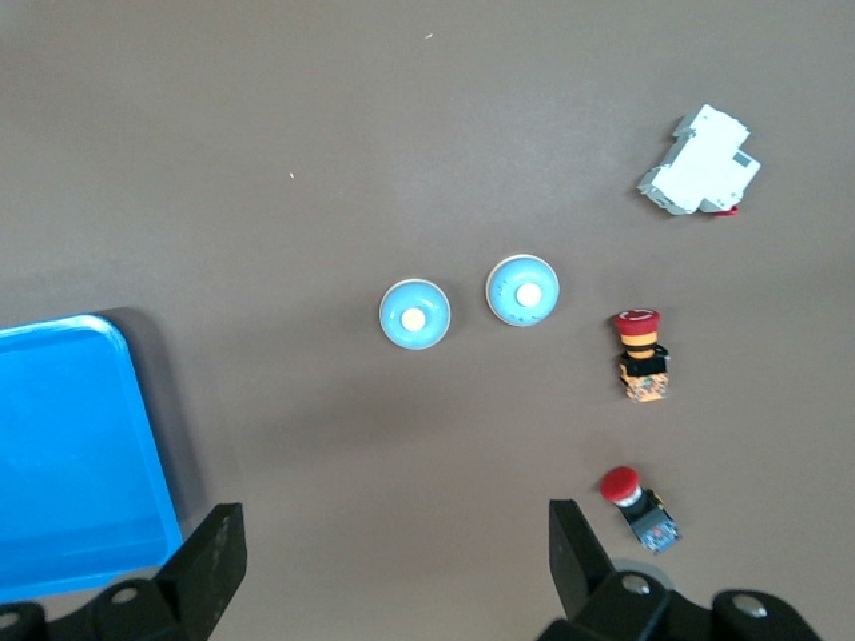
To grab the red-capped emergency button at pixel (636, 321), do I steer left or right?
The red-capped emergency button at pixel (636, 321)? right.

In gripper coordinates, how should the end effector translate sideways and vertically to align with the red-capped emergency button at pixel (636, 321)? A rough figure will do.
It's 0.19 meters right and 0.03 meters up in the gripper's frame.

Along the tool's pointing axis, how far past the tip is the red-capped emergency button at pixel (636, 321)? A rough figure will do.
Something like 0.28 meters.

